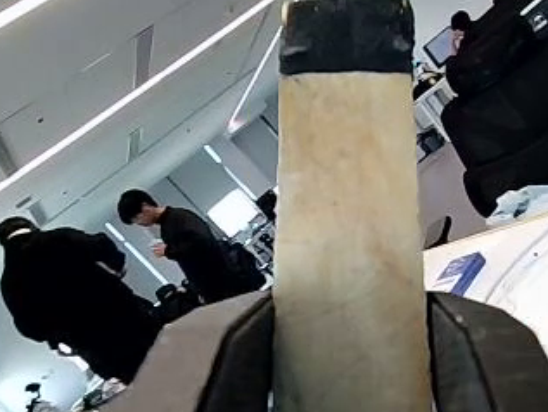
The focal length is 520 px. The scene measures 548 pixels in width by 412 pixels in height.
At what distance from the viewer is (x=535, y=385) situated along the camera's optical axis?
0.060 m

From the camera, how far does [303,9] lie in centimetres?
11.3

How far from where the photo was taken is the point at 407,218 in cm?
9.1

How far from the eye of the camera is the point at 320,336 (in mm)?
84

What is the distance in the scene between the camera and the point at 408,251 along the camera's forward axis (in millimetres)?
88

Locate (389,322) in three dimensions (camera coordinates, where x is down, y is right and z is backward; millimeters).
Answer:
(19, 19, -83)

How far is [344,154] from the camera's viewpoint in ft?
0.319

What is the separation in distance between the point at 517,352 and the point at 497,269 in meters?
0.762

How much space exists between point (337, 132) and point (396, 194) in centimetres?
1.7

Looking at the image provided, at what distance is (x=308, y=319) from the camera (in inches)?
3.36

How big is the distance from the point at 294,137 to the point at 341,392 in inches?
1.86

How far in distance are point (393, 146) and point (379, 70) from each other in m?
0.017

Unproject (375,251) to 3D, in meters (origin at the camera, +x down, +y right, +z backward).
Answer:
(0.008, 0.018, -0.088)

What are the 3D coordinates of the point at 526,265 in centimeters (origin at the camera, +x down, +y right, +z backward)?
(8.3, 35.9, -70.2)

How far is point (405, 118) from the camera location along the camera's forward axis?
100mm

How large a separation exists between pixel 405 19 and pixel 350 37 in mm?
13

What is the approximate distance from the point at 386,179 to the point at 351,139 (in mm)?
10

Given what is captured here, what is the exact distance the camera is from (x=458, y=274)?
0.808 m
